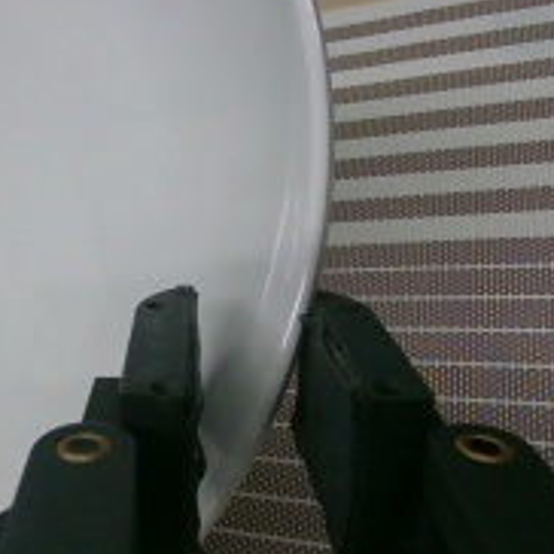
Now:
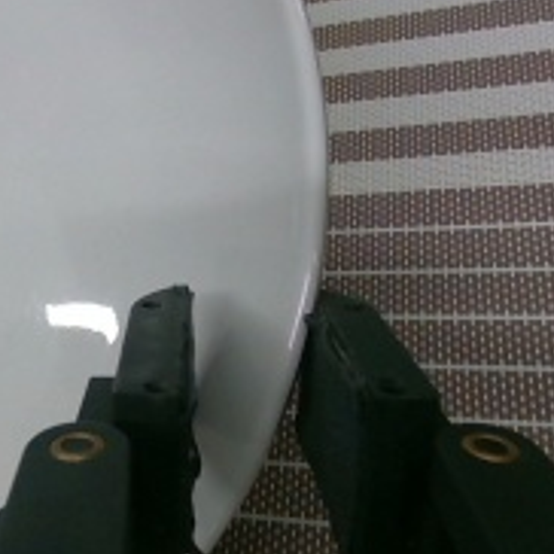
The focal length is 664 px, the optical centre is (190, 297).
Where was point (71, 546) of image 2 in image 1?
on the gripper
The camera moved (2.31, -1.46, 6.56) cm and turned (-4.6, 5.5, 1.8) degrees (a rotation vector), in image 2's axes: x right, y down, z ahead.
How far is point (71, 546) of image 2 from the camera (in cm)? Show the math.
Same point in image 1: it moves with the camera, so can't triangulate
Estimated depth: about 5.6 cm
